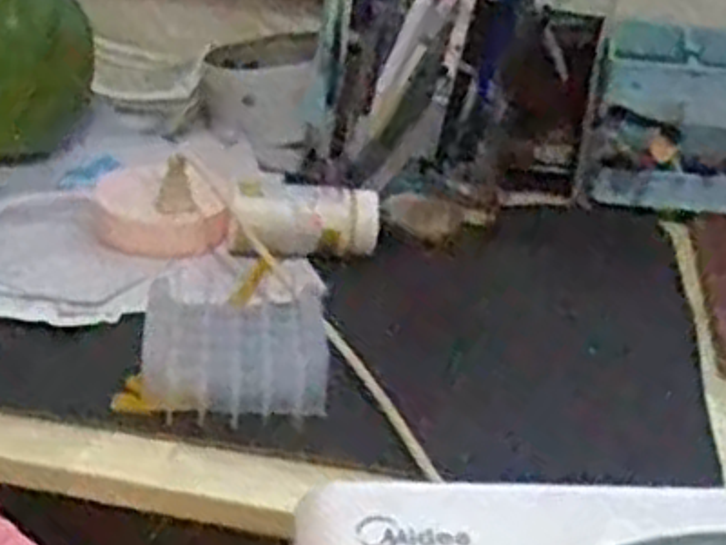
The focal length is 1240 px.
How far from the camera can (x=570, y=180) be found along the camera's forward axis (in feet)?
3.346

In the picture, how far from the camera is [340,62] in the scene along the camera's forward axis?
0.897 meters

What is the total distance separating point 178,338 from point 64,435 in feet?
0.282

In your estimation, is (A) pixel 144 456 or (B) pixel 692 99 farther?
(B) pixel 692 99

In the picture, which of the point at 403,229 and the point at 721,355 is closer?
the point at 721,355

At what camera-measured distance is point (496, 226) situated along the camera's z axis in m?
0.985

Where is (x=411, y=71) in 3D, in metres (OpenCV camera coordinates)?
(0.034, -0.140, 0.864)

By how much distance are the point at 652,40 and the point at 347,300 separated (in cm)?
36.0

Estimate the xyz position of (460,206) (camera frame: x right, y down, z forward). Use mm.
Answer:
(76, -52, 980)

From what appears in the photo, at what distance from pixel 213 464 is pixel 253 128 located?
447 millimetres

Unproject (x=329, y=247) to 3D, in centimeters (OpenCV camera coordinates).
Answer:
(-2.4, -1.8, 89.2)

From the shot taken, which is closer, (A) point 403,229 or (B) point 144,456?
(B) point 144,456

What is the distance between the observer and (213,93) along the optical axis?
3.561 feet

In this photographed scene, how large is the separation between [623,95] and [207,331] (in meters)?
0.497

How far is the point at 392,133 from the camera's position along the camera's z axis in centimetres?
89.6

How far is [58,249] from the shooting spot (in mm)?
877

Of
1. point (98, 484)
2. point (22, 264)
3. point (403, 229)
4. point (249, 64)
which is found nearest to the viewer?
point (98, 484)

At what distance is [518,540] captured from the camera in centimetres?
55.2

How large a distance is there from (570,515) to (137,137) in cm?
61.3

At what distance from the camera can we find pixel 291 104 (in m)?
1.034

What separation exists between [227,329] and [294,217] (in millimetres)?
167

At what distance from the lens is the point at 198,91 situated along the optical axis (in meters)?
1.101

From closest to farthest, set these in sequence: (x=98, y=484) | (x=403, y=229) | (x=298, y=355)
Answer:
(x=98, y=484)
(x=298, y=355)
(x=403, y=229)
